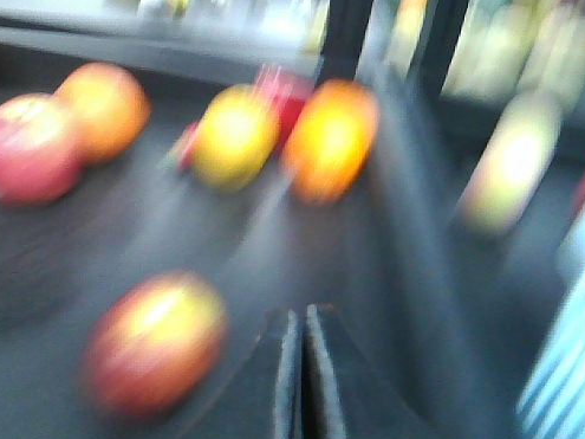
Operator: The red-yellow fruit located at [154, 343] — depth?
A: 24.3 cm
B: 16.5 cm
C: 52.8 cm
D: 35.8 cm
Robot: D: 35.8 cm
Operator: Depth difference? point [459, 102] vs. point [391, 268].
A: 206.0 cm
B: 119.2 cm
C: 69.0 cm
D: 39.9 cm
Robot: D: 39.9 cm
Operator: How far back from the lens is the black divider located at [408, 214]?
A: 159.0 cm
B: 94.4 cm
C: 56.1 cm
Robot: C: 56.1 cm
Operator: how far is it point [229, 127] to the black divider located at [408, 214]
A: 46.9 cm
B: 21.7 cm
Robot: B: 21.7 cm
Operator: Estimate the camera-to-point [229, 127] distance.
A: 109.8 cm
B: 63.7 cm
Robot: B: 63.7 cm
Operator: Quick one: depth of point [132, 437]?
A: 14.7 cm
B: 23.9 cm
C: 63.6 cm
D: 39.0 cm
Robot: D: 39.0 cm
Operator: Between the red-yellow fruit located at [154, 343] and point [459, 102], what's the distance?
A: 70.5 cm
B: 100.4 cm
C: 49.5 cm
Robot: A: 70.5 cm
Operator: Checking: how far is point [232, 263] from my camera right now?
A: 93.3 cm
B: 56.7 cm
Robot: B: 56.7 cm
